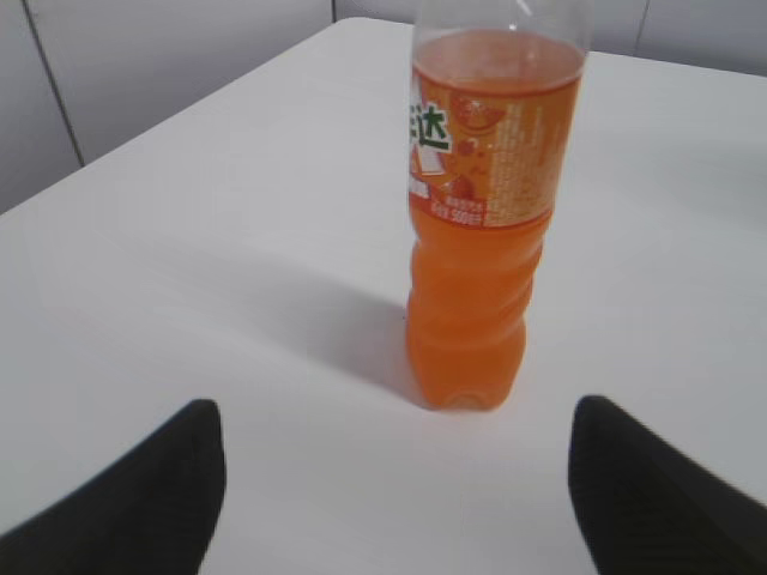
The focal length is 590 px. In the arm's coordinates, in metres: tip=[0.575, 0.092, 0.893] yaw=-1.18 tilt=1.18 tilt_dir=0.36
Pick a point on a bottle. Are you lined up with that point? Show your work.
Bottle: pixel (485, 240)
Spot straight below the gripper: below the image
Error right in the image ≈ 0.043 m
Error up in the image ≈ 0.122 m
Image right, in the arm's axes = (cos(yaw), sin(yaw)) = (cos(-1.18), sin(-1.18)) = (0.381, -0.925)
Image up, in the arm's axes = (-sin(yaw), cos(yaw)) = (0.925, 0.381)
Move = error right × image right + error up × image up = 0.043 × (0.381, -0.925) + 0.122 × (0.925, 0.381) = (0.129, 0.007) m
New position = tip + move = (0.575, 0.092) + (0.129, 0.007) = (0.704, 0.099) m
Length of the move = √(0.129² + 0.007²) = 0.129 m
Lined up (within 0.02 m)? 0.129 ≥ 0.02, so no
